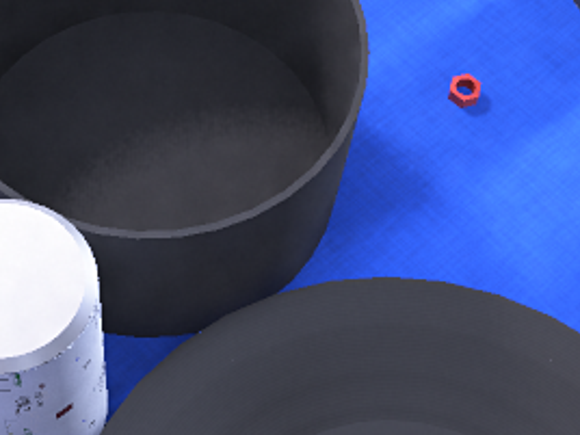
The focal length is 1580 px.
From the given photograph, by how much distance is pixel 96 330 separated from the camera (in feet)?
1.80

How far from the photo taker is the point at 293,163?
2.279 ft

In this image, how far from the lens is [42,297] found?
526 mm

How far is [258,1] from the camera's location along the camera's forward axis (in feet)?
2.29

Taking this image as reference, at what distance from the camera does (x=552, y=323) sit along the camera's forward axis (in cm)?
64.9

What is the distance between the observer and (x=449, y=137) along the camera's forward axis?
28.01 inches

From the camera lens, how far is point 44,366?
0.52 metres

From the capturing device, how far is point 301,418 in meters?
0.64
